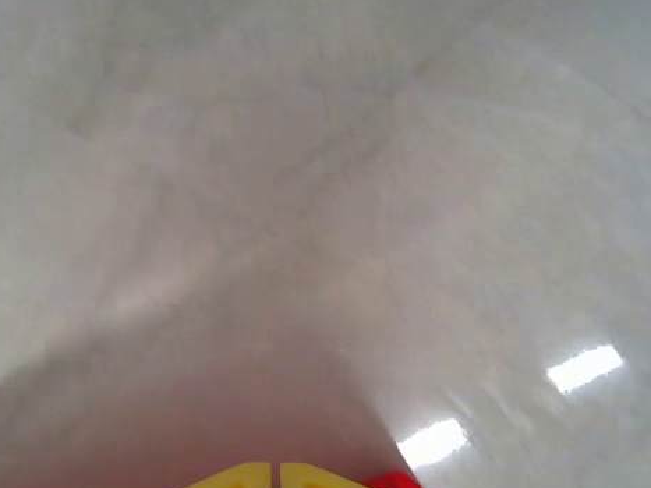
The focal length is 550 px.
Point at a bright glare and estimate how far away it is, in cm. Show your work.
Pixel: (590, 364)
Edges: (554, 383), (616, 351)
Apparent span = √((616 - 554)² + (383 - 351)²) = 70 px
Actual span ≈ 1.5 cm
Distance from the camera = focal length × actual span / apparent span = 550 × 1.5 / 70 = 11.8 cm
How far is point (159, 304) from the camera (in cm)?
12.8
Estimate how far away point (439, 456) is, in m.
0.133
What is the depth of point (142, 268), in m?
0.126
